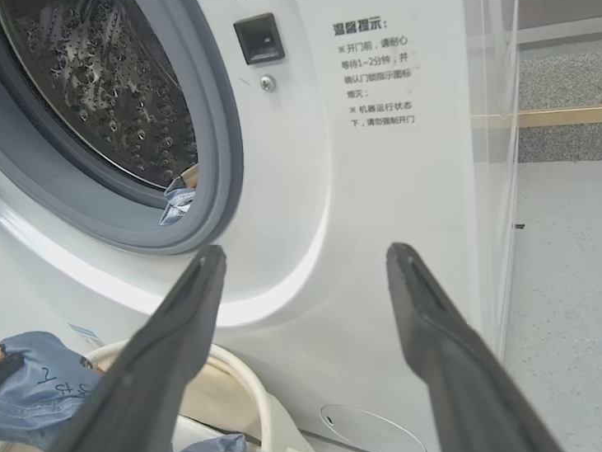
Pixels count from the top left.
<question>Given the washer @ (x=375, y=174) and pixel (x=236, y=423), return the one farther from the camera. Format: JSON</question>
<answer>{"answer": "pixel (x=236, y=423)"}</answer>
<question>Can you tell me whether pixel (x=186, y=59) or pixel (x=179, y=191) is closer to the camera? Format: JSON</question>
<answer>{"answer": "pixel (x=186, y=59)"}</answer>
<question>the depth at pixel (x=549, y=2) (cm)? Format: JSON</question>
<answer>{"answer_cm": 87.6}</answer>
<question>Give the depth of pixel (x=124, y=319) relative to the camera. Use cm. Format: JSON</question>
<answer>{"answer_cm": 49.0}</answer>
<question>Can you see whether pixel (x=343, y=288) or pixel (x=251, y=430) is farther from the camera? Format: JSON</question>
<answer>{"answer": "pixel (x=251, y=430)"}</answer>
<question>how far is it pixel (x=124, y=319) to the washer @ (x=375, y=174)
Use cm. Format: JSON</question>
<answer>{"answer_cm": 40.5}</answer>
